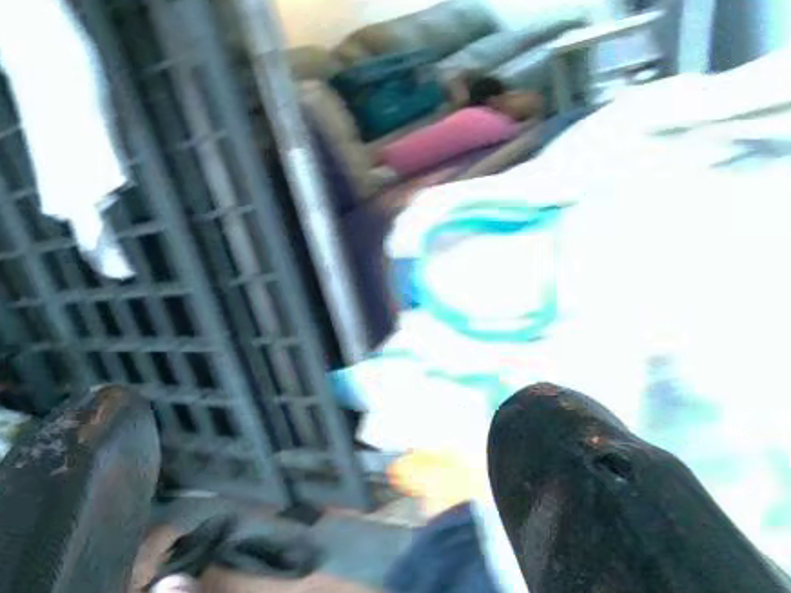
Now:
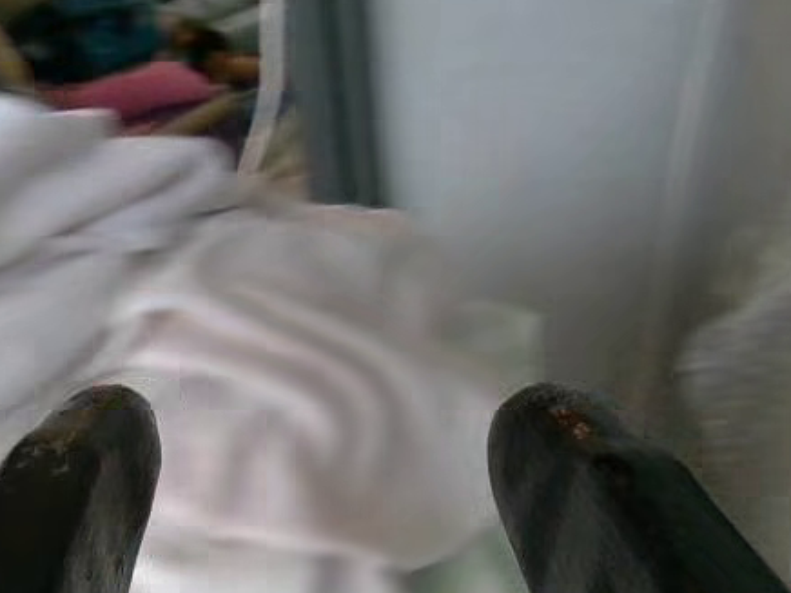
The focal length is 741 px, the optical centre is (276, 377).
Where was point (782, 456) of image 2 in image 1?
out of view
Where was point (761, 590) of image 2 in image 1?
on the gripper
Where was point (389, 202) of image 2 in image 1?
hidden
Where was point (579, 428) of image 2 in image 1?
on the gripper
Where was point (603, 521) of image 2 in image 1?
on the gripper
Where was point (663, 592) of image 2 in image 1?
on the gripper
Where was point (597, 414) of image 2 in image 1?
on the gripper
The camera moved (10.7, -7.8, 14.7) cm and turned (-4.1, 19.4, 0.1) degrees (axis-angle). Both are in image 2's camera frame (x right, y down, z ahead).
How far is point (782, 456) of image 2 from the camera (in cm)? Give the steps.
Match in image 1: out of view, so can't triangulate
Depth ~ 28.5 cm
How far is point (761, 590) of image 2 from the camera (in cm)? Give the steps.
Match in image 1: it moves with the camera, so can't triangulate
Depth ~ 6.2 cm
